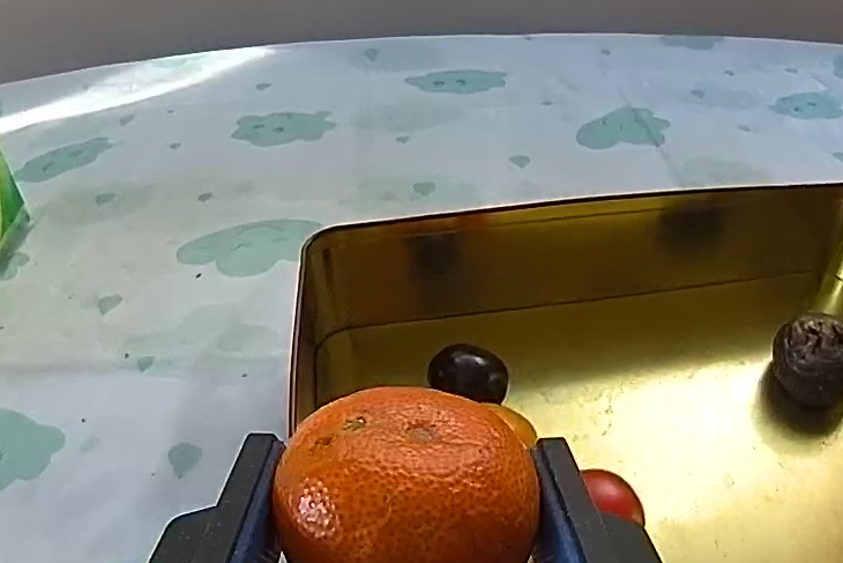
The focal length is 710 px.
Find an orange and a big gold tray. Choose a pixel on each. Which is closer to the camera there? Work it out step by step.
Orange: at (403, 495), depth ≈ 9.4 cm
Big gold tray: at (634, 317), depth ≈ 27.3 cm
Comparison: 9.4 < 27.3
Answer: orange
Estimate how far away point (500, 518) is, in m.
0.096
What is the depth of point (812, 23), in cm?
60.1
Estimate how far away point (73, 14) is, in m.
0.642
